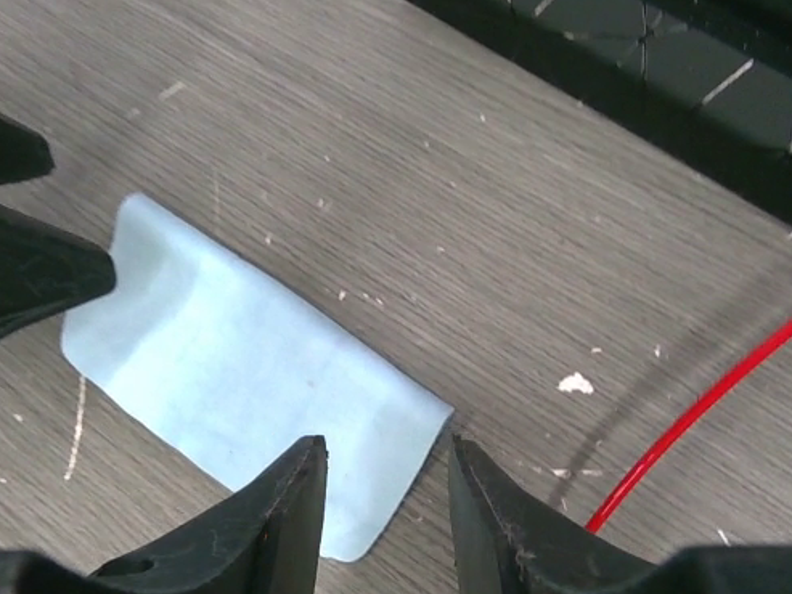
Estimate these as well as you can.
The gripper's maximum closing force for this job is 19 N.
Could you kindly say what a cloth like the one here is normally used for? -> It is normally used for wiping or drying things.
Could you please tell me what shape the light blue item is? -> It is roughly rectangular.
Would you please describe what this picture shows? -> A folded pale blue cloth lies on a worn, grayish wood-grain surface, with black gripper fingers at the edges, a thin red cable-like object on the right and a dark object in the top right corner.
How big is the gap between the gripper tips and the cloth seen at (243, 371)? No need to be exact. -> 86 millimetres
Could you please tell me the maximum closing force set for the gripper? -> 19 N
